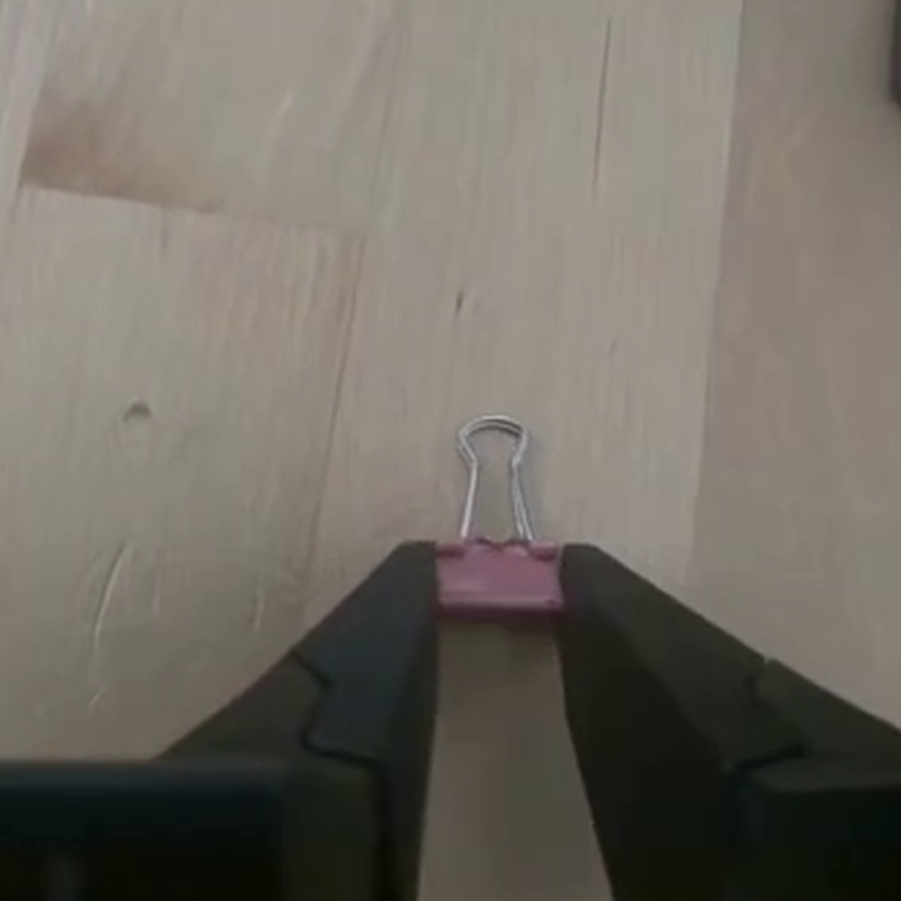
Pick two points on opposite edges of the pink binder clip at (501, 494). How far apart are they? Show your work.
True size ~ 2.5 cm
Opposite edges: (501, 417), (501, 620)
Apparent size = 620 - 417 = 203 px
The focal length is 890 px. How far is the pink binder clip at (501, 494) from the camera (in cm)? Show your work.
Distance from the camera = focal length * true size / apparent size = 890 * 2.5 / 203 = 11.0 cm
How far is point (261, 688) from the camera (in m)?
0.070
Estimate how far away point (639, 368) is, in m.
0.112
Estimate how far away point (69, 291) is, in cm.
11.2
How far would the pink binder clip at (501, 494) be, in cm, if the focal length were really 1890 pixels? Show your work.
Distance from the camera = focal length * true size / apparent size = 1890 * 2.5 / 203 = 23.3 cm
